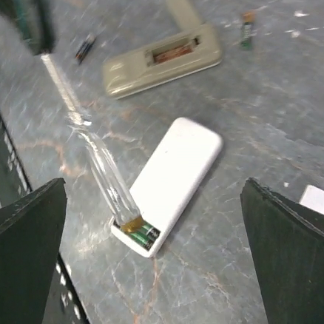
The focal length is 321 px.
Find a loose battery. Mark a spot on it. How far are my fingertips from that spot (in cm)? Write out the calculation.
Where the fingertips would meet: pixel (154, 183), depth ≈ 15.0 cm
Loose battery: pixel (84, 47), depth ≈ 40.0 cm
Ahead = object depth - fingertip depth = 40.0 - 15.0 = 25.0 cm
Right of the fingertips ≈ -9.0 cm
Down from the fingertips ≈ -14.2 cm
Distance = sqrt(ahead^2 + right^2 + down^2) = sqrt(25.0^2 + (-9.0)^2 + (-14.2)^2) = 30.1 cm
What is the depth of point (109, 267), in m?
0.310
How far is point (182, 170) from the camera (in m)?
0.302
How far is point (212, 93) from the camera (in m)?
0.336
